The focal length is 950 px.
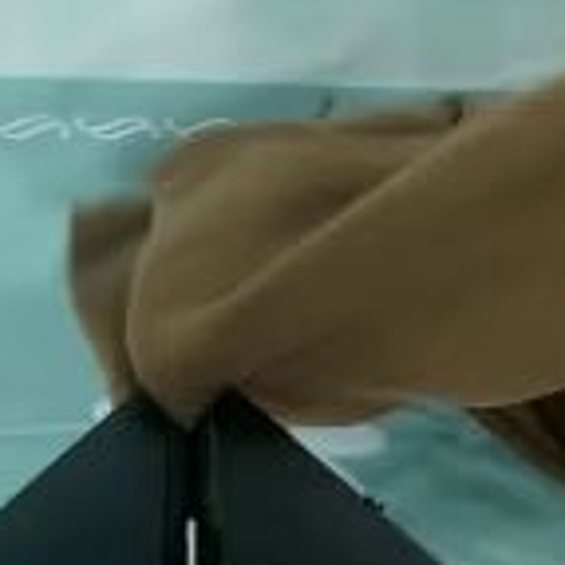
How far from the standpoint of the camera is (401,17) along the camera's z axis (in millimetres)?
386

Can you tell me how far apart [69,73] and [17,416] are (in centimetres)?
12.9

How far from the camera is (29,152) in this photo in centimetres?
34.3

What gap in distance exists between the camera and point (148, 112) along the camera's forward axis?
0.356 m

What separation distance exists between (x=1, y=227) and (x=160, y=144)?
6.7 centimetres

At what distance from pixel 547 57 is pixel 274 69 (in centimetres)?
11.9

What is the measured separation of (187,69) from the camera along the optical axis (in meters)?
0.361

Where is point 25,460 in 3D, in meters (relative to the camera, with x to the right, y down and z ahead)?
(-0.095, 0.066, 0.346)

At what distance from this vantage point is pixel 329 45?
1.238 feet

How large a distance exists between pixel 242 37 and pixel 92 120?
6.8 centimetres

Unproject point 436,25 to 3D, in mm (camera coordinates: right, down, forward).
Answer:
(63, -105, 390)

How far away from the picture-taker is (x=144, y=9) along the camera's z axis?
356mm

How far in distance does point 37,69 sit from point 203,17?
2.64 inches

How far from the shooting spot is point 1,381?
1.119ft

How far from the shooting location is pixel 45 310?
0.345 meters

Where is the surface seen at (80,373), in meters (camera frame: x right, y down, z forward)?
(-0.075, 0.034, 0.350)

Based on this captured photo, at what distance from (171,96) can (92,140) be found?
1.37 inches

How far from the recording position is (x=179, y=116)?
360 millimetres
